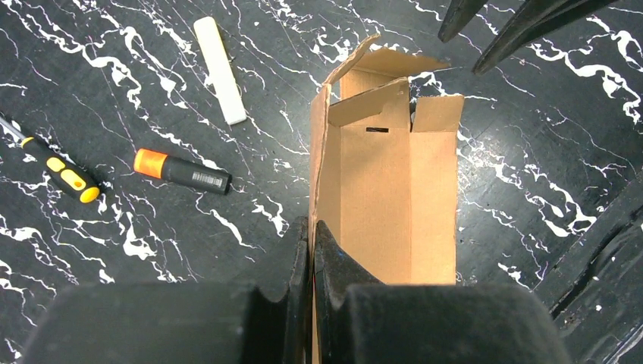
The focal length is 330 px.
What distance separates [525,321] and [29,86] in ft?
1.709

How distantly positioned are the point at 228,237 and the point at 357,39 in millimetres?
260

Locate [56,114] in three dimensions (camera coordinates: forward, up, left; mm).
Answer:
(381, 83, 305)

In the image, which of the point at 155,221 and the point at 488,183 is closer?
the point at 488,183

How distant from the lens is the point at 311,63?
360mm

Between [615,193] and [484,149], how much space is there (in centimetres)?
13.9

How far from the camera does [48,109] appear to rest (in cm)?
38.2

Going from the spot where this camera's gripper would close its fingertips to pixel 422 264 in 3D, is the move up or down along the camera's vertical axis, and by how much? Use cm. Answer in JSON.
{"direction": "down", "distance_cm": 6.4}

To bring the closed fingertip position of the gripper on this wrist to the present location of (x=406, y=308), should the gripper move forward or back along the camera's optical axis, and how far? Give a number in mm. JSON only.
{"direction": "back", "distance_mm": 117}

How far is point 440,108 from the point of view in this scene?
1.058 ft

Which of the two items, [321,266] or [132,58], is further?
[132,58]

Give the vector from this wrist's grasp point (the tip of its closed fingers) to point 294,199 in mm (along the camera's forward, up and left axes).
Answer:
(209, 2, 20)

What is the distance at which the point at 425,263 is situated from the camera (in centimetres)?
33.7

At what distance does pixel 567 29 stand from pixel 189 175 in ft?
1.408

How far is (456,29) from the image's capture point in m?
0.219

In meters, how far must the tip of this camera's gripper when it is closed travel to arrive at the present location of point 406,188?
0.211

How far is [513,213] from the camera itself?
1.120 ft

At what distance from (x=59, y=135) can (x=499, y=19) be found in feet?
1.679

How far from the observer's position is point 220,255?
14.32 inches

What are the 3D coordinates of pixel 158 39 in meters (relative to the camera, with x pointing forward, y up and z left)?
(0.373, 0.168, 0.181)

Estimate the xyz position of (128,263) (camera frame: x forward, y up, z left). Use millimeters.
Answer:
(371, -89, 214)

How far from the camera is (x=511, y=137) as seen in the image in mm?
343

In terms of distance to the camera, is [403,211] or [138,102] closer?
[403,211]

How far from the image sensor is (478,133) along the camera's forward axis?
1.133 feet

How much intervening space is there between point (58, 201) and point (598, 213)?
596mm
